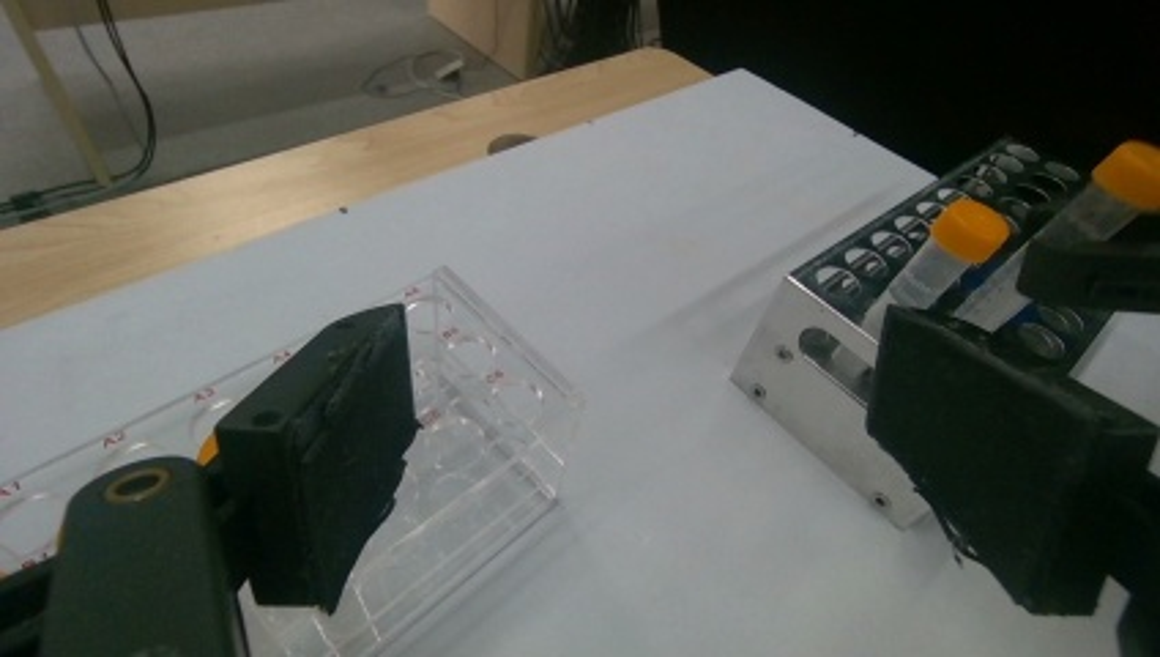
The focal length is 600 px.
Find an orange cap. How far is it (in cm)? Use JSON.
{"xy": [969, 228], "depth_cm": 19.5}
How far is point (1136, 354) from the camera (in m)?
0.361
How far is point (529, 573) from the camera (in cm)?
22.7
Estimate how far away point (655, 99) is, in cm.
49.2
